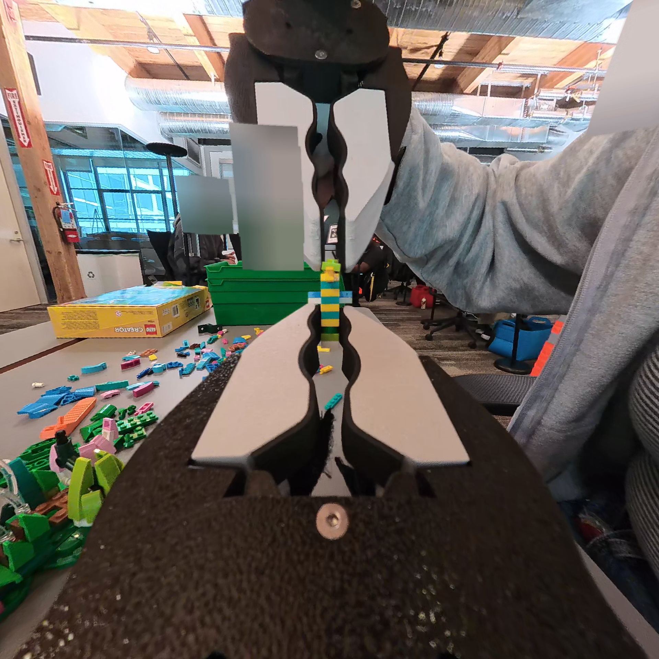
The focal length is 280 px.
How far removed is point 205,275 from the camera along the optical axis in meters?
2.091

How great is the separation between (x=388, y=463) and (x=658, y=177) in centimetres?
28.2

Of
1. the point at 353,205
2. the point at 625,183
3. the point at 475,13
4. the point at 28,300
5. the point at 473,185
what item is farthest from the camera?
the point at 28,300

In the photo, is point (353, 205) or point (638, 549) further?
point (638, 549)

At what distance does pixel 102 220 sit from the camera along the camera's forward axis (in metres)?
4.601

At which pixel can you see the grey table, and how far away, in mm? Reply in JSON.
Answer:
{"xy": [107, 351], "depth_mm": 456}

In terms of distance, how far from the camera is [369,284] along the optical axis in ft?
10.945

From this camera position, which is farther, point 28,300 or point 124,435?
point 28,300

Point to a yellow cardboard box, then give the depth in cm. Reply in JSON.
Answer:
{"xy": [128, 312], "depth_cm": 50.6}

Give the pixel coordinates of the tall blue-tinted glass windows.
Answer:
(117,199)

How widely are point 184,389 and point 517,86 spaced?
6.508 meters

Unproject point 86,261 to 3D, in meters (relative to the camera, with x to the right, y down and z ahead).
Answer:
(-3.287, -0.922, 3.742)

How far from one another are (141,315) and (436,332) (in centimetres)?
292.1

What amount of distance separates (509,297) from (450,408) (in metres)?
0.300

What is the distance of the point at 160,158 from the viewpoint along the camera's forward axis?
4.686 m

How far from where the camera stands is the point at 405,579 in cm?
4.3

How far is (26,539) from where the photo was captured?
0.141 metres

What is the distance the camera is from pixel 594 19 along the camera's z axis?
7.010 feet

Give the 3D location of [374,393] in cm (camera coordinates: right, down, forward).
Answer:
(1.3, 1.9, 8.0)

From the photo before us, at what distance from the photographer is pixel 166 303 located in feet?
1.779
